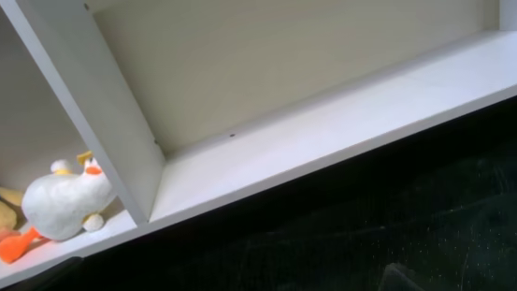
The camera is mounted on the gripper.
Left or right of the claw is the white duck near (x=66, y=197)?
left
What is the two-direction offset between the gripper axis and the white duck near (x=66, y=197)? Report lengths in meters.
0.19 m left; 0.11 m down
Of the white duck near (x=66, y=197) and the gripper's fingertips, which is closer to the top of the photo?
the white duck near (x=66, y=197)
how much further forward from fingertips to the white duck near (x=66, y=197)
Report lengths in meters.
0.21 m
